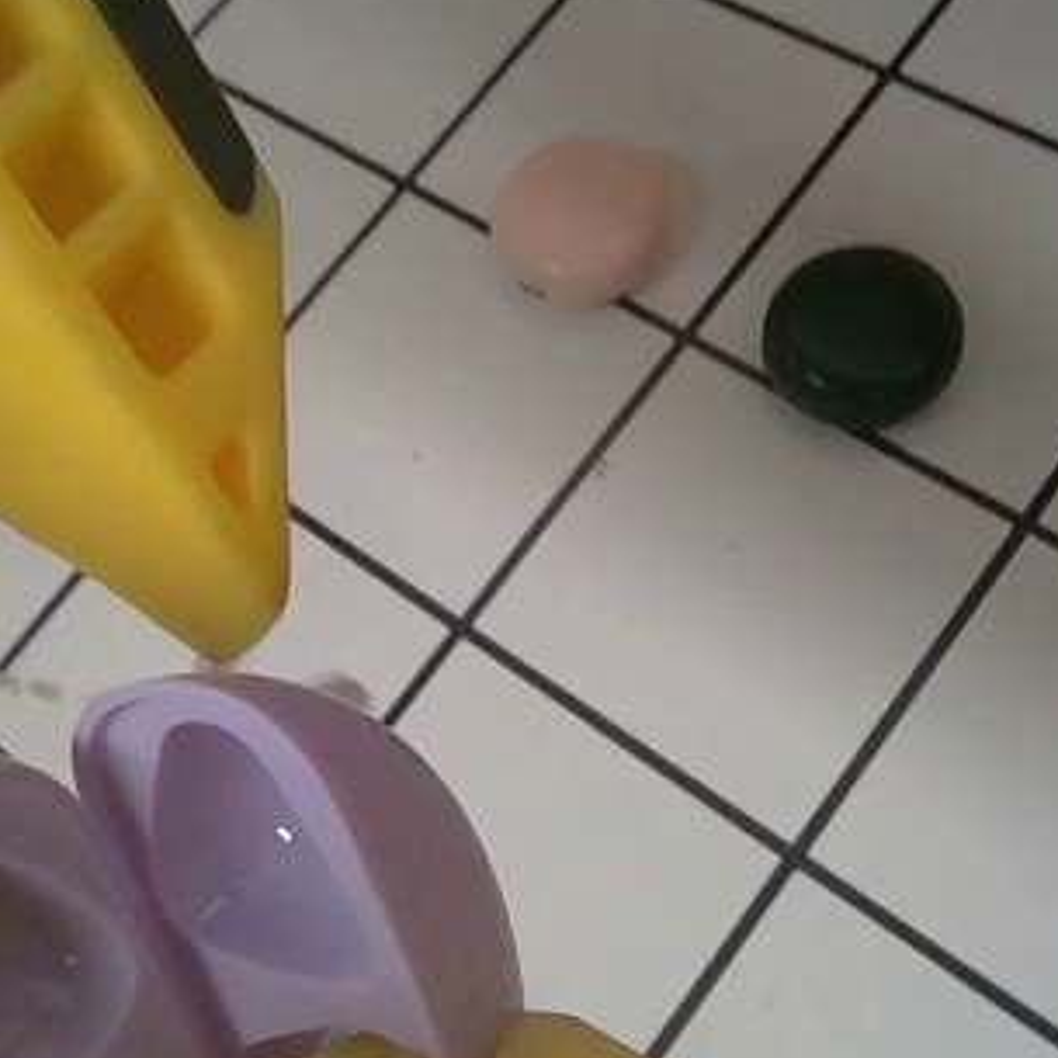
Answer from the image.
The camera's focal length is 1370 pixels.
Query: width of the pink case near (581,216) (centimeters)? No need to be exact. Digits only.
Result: 5
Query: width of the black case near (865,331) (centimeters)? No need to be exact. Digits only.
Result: 5
